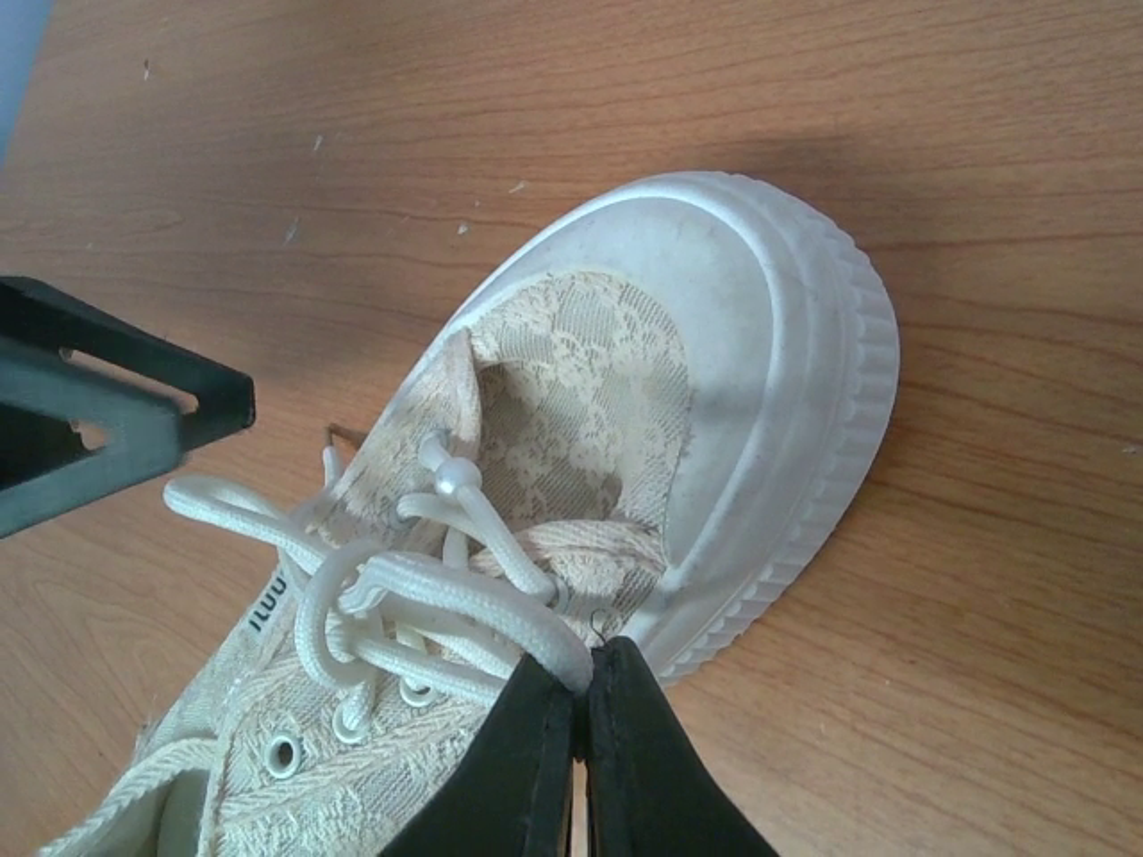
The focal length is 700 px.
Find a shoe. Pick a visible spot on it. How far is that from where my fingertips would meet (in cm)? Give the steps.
Where the fingertips would meet: at (580, 675), depth ~ 9.5 cm
Shoe: at (629, 441), depth ~ 13.7 cm
Forward = object depth - fingertip depth = 13.7 - 9.5 = 4.2 cm
Right of the fingertips ~ 1.0 cm
Down from the fingertips ~ -3.1 cm
Total distance = sqrt(forward**2 + right**2 + down**2) = sqrt(4.2**2 + 1.0**2 + (-3.1)**2) = 5.3 cm
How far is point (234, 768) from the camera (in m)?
0.138
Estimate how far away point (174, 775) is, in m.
0.154
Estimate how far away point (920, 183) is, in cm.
15.5
